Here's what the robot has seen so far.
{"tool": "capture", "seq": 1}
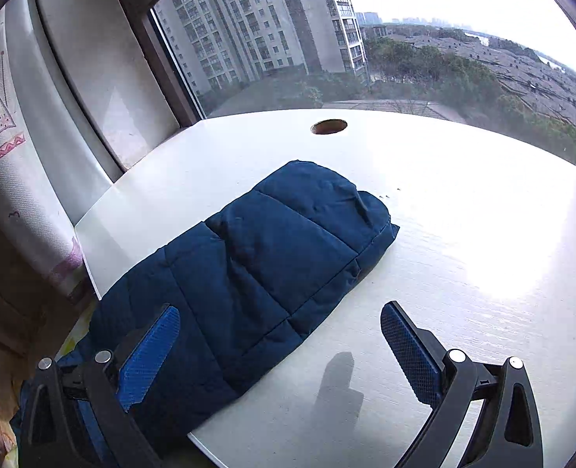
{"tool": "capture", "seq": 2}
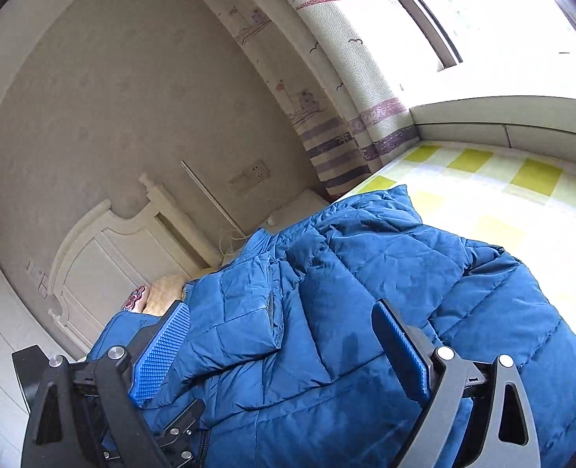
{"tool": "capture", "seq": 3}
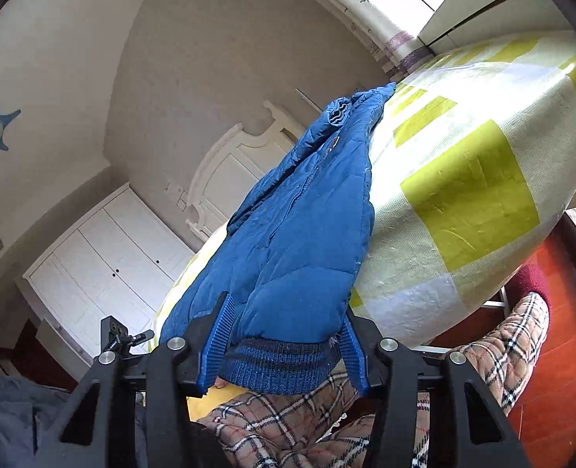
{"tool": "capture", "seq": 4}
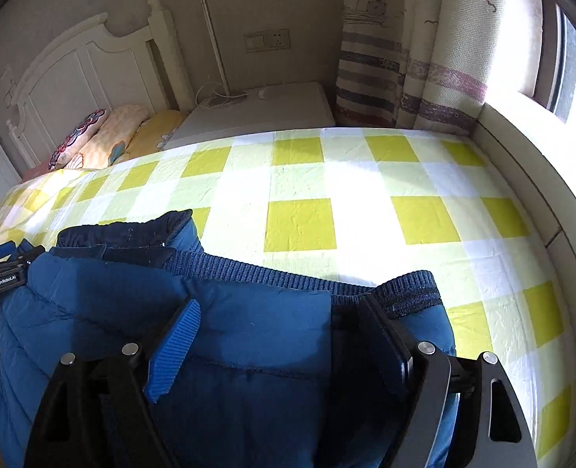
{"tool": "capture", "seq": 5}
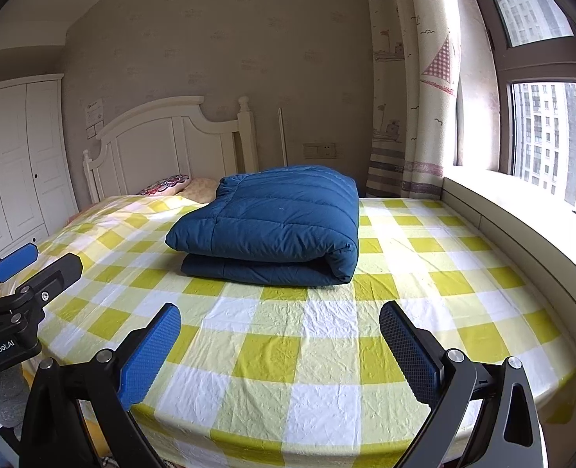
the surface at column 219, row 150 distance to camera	129.8 cm
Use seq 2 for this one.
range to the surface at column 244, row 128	99.0 cm
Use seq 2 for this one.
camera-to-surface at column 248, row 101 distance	94.5 cm
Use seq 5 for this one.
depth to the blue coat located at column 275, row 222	28.2 cm
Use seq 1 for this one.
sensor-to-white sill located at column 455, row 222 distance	14.5 cm
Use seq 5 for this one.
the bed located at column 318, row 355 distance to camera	20.1 cm
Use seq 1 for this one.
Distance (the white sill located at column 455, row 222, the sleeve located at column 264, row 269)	14.1 cm
